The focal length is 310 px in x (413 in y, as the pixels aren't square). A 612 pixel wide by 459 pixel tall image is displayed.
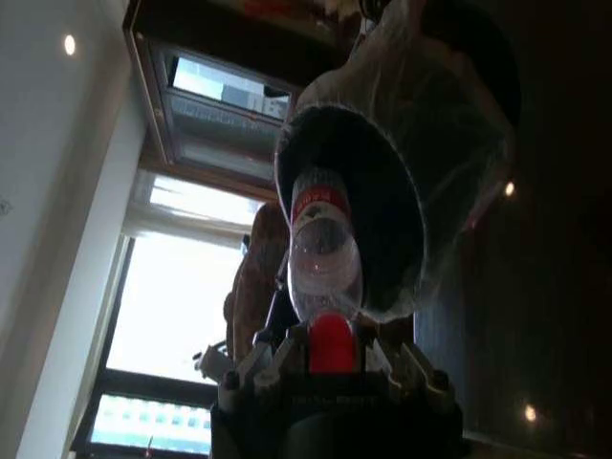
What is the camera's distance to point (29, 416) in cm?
215.1

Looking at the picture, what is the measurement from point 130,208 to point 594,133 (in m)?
4.137

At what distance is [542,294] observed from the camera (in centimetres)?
48.1

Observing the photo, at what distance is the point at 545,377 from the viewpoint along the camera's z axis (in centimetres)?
45.4

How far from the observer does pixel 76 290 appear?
2.554 metres

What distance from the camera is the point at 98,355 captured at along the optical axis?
11.312ft

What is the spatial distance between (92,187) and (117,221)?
617mm

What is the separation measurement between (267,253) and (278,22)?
5.268 ft

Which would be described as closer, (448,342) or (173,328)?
(448,342)

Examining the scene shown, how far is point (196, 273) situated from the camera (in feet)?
13.241

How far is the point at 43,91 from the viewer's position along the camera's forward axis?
86.91 inches

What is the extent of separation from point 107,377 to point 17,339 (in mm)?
1426

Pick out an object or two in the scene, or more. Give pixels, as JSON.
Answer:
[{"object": "bin", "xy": [402, 182]}, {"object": "bottle", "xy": [324, 238]}]

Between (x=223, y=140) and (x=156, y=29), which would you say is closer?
(x=156, y=29)

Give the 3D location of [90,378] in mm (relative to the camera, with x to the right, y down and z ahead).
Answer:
(-2333, 1152, 3286)

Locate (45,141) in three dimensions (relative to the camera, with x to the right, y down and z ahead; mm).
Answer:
(-1951, -517, 2284)

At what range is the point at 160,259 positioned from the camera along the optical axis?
3964 millimetres

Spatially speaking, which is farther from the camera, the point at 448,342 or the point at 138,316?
the point at 138,316
